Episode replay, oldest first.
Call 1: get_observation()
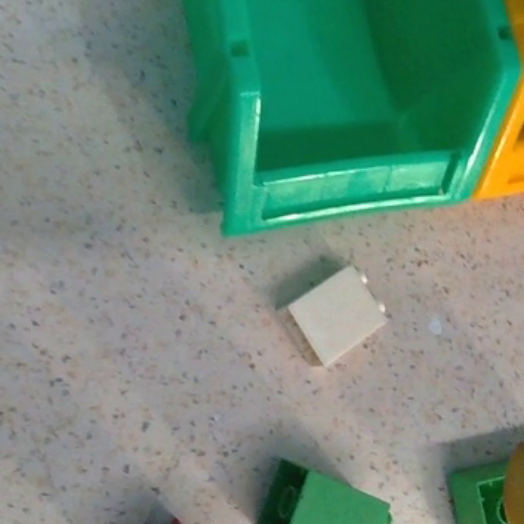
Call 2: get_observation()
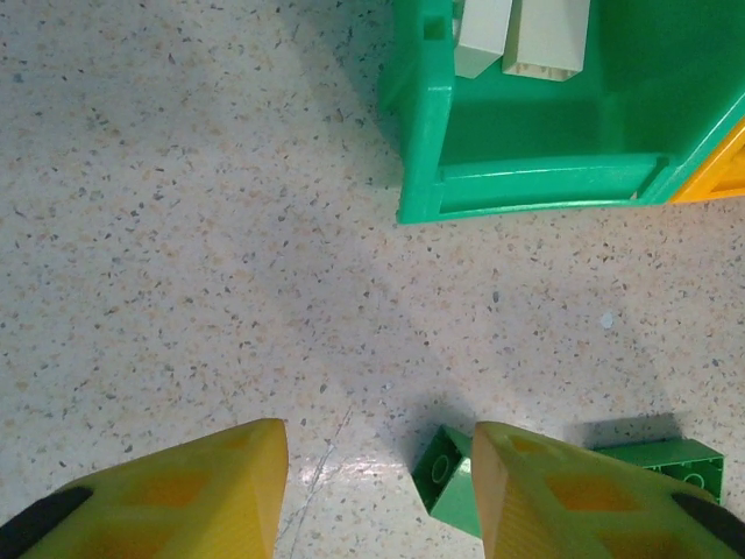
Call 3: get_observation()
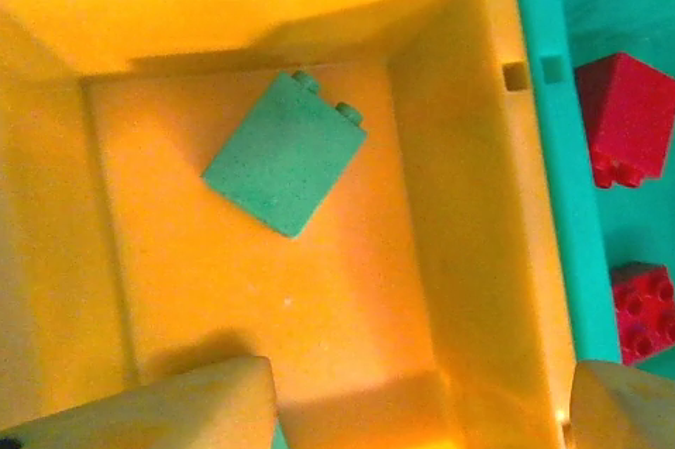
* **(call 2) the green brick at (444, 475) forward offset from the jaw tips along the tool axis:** 75 millimetres
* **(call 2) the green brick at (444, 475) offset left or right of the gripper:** right 30 millimetres
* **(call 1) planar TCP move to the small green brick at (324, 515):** right 42 millimetres / down 118 millimetres
